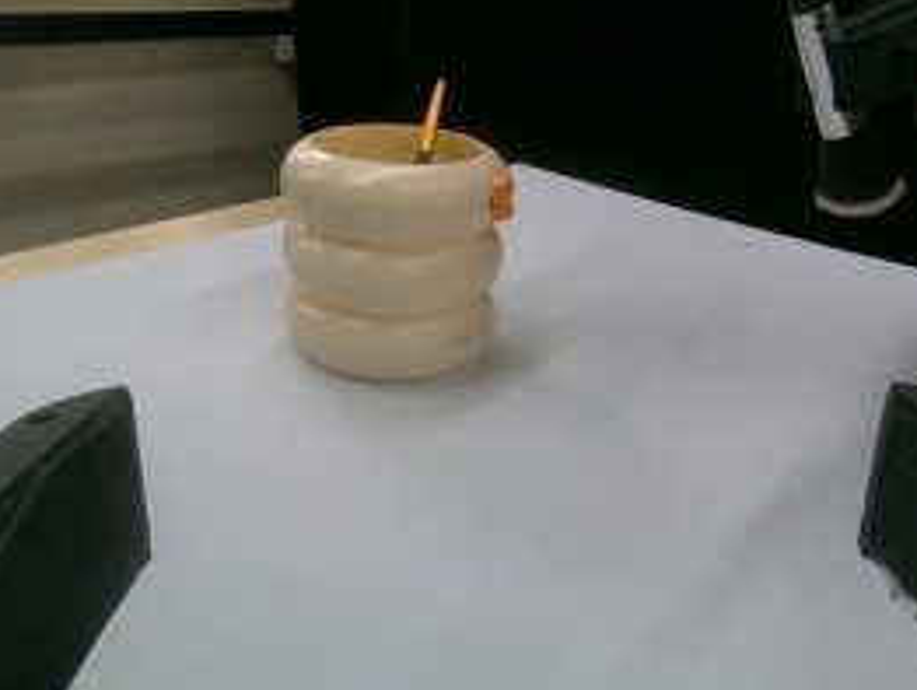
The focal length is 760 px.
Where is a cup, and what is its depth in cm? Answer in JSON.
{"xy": [390, 250], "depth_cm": 31.9}
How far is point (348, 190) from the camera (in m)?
0.308
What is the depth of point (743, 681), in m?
0.214
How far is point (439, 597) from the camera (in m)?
0.235
